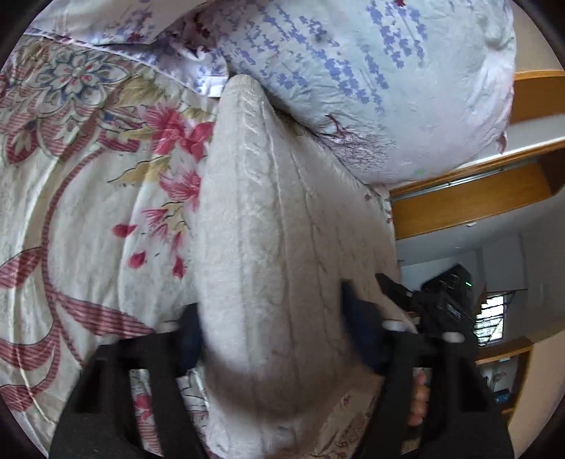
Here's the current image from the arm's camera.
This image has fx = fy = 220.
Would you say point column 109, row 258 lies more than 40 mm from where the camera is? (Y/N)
Y

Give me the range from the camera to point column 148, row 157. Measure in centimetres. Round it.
about 12 cm

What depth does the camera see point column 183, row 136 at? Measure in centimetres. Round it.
about 14 cm

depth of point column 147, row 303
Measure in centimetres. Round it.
about 10 cm

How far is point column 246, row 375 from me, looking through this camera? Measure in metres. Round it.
about 0.08 m

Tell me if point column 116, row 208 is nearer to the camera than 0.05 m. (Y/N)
N

